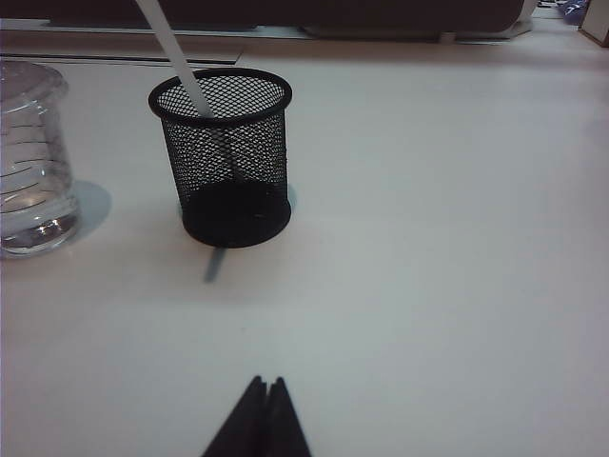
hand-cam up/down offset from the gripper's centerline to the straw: up: 1.8 centimetres
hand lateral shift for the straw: left: 5.7 centimetres
